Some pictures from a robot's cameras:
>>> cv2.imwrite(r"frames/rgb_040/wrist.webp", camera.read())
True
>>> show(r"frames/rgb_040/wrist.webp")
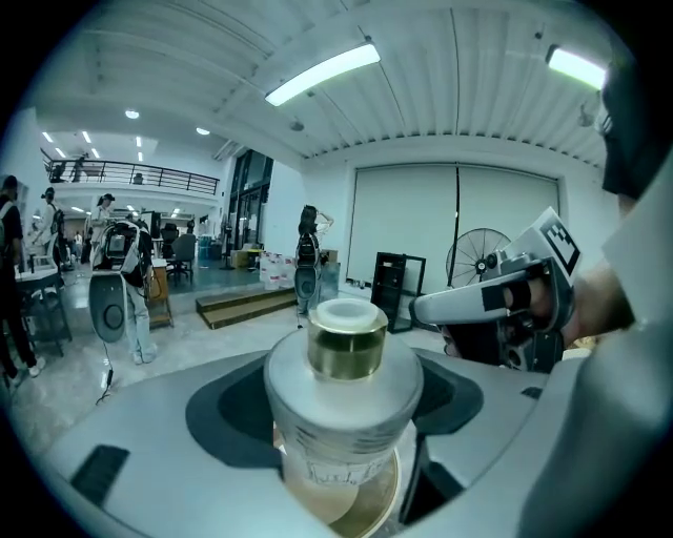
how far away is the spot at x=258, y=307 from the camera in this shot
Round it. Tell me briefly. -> Maybe 2.2 m.
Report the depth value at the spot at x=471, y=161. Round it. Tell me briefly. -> Close to 1.7 m.
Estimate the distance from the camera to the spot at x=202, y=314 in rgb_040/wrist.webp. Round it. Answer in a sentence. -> It's about 1.7 m away.
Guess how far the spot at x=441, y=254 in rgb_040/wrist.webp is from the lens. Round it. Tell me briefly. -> Depth: 2.2 m.
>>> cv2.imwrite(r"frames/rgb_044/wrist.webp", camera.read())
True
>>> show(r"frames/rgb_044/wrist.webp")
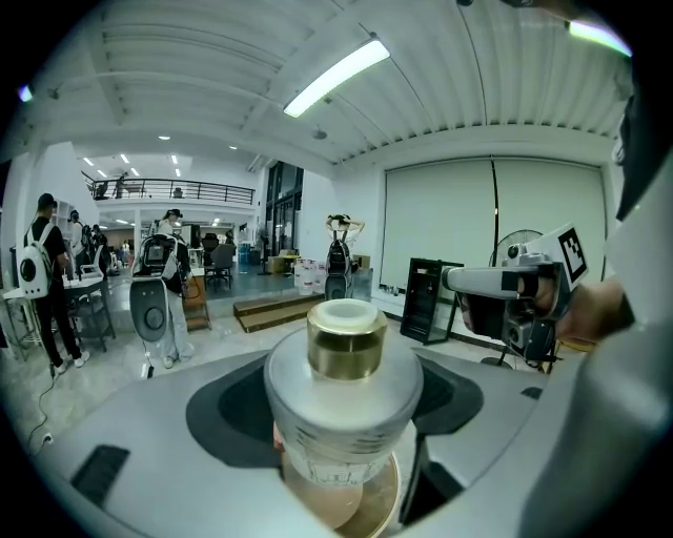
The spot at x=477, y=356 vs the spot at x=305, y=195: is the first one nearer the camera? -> yes
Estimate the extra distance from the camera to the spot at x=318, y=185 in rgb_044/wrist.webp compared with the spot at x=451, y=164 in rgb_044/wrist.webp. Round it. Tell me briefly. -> Estimated 1.8 m.
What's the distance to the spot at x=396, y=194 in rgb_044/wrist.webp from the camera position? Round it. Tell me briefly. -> 2.5 m, roughly.
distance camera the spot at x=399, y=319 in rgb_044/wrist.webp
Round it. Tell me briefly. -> Roughly 2.4 m.
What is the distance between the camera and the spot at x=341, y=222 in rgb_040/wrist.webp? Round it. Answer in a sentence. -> It's roughly 2.8 m from the lens.
